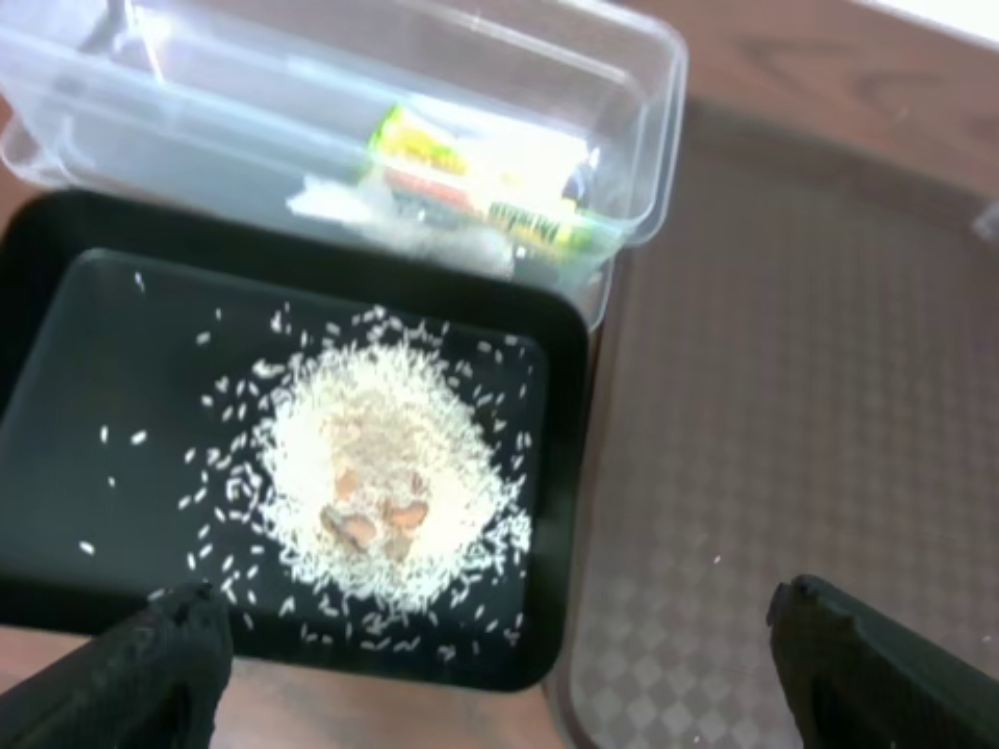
1. Compute the distance along the gripper's forward axis from the finger tips to the black tray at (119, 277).
about 9.9 inches
2. Give me the side offset to the black tray, measured from the fingertips.
left by 7.4 inches
